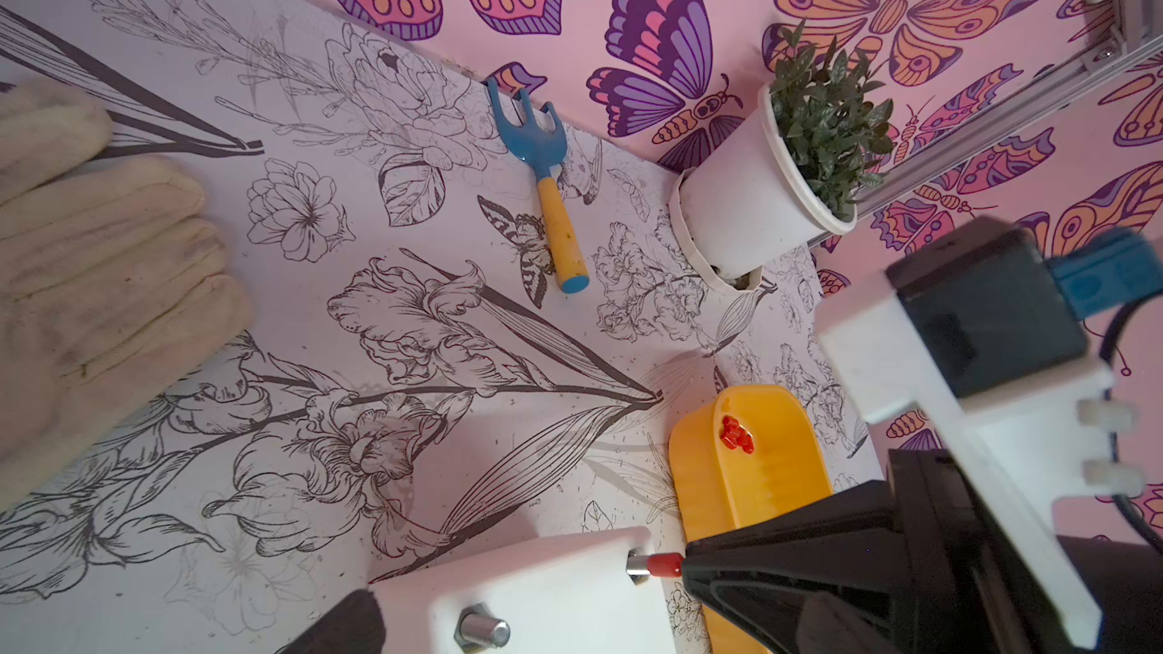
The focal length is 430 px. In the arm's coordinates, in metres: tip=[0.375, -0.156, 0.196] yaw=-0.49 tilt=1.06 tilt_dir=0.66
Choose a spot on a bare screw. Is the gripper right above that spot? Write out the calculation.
Bare screw: pixel (483, 628)
Spot straight below the gripper: (464, 611)
Error right in the picture: about 0.003 m
Error up in the picture: about -0.005 m
Picture right, in the arm's axes = (cos(yaw), sin(yaw)) = (cos(-0.49), sin(-0.49)) = (0.882, -0.471)
Picture up, in the arm's axes = (-sin(yaw), cos(yaw)) = (0.471, 0.882)
Move = error right * picture right + error up * picture up = 0.003 * (0.882, -0.471) + (-0.005) * (0.471, 0.882) = (0.000, -0.006) m
Target = tip + move = (0.375, -0.156) + (0.000, -0.006) = (0.375, -0.162) m
Distance to move = sqrt(0.000^2 + (-0.006)^2) = 0.006 m
Lined up (within 0.02 m)? 0.006 < 0.02, so yes
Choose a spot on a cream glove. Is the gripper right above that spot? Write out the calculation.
Cream glove: pixel (98, 263)
Spot straight below the gripper: (464, 611)
Error right in the picture: about -0.152 m
Error up in the picture: about 0.131 m
Picture right, in the arm's axes = (cos(yaw), sin(yaw)) = (cos(-0.49), sin(-0.49)) = (0.882, -0.471)
Picture up, in the arm's axes = (-sin(yaw), cos(yaw)) = (0.471, 0.882)
Move = error right * picture right + error up * picture up = -0.152 * (0.882, -0.471) + 0.131 * (0.471, 0.882) = (-0.072, 0.187) m
Target = tip + move = (0.375, -0.156) + (-0.072, 0.187) = (0.303, 0.031) m
Distance to move = sqrt((-0.072)^2 + 0.187^2) = 0.200 m
Lined up (within 0.02 m)? 0.200 >= 0.02, so no
